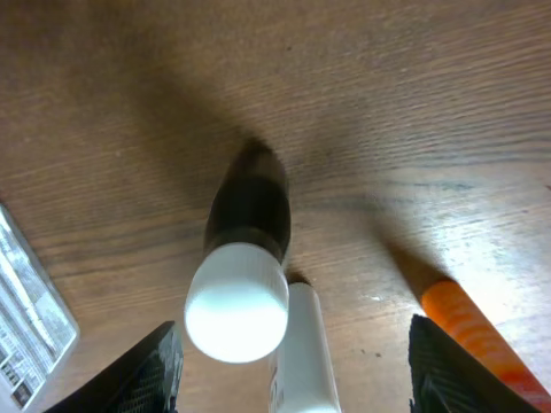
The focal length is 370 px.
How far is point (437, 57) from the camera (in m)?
0.19
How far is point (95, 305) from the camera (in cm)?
23.5
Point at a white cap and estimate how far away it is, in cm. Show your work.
Pixel: (237, 294)
Opposite edges: (236, 243), (236, 361)
Size in the image = 361 - 243 = 118 px
Real size ~ 3.4 cm
Distance from the camera = focal length * real size / size in the image = 370 * 3.4 / 118 = 10.7 cm
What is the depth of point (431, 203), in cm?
21.4
